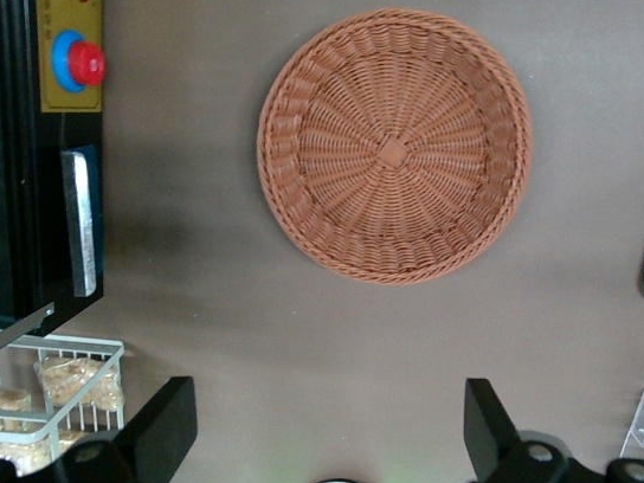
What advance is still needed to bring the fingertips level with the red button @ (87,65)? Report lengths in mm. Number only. 318
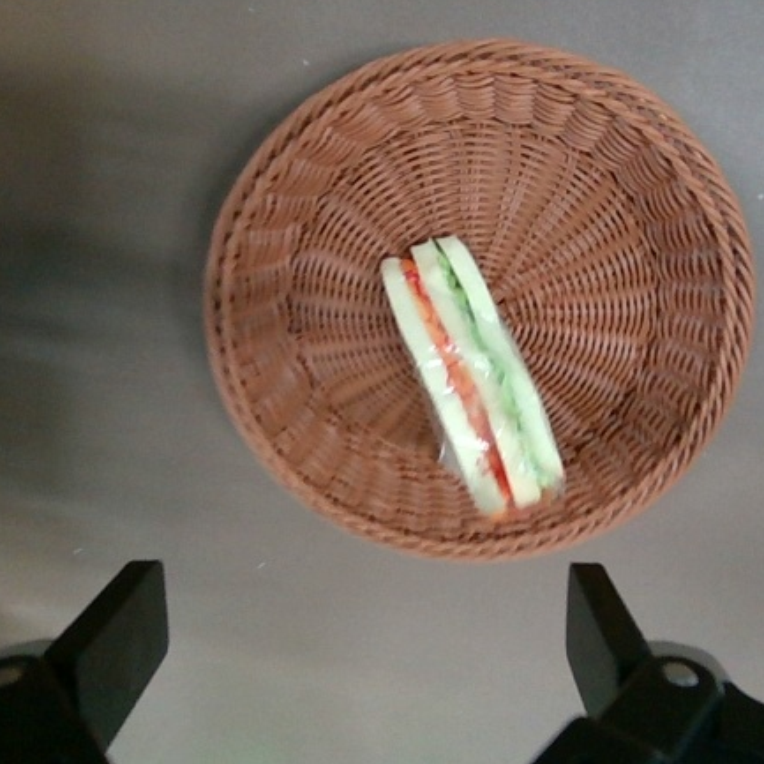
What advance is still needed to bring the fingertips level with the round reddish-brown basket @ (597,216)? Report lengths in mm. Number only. 241
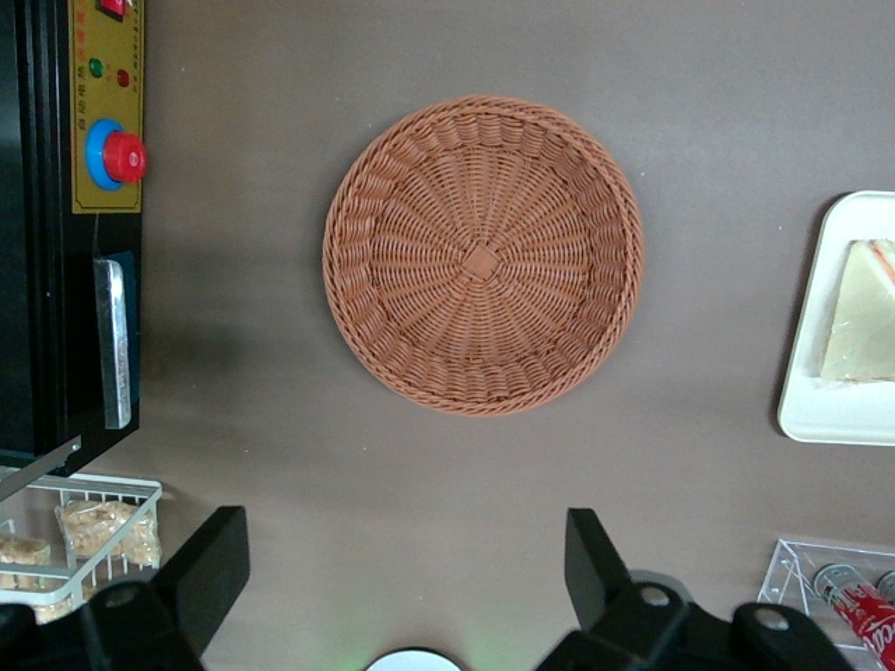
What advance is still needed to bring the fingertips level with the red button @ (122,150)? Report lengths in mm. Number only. 320
